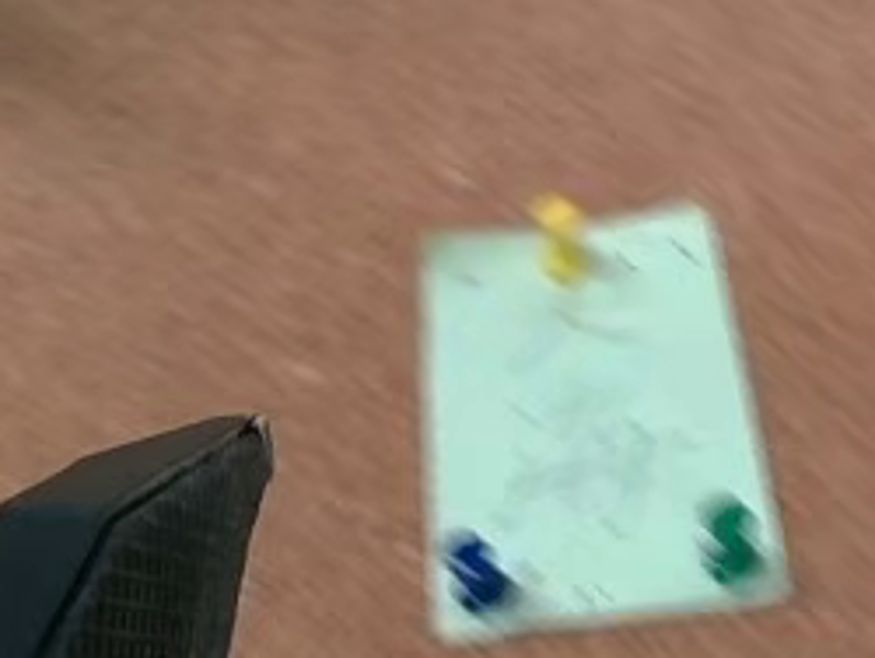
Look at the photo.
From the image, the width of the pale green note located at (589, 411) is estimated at 5.1 centimeters.
